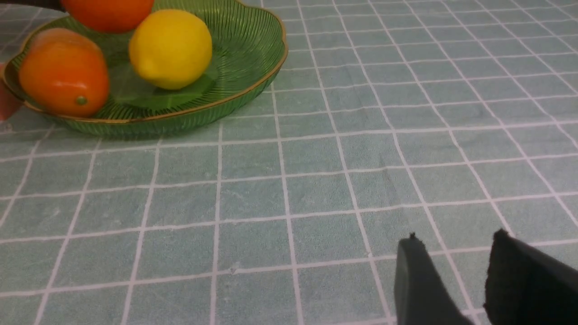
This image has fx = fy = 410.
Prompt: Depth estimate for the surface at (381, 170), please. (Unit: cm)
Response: Around 31 cm.

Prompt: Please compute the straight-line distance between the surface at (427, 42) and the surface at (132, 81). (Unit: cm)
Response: Around 32 cm.

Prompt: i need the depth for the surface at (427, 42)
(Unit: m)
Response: Around 0.47 m.

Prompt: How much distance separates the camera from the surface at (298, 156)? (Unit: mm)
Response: Around 326 mm.

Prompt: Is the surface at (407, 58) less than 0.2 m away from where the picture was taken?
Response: No.

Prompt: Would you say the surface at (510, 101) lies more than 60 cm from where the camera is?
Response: No.

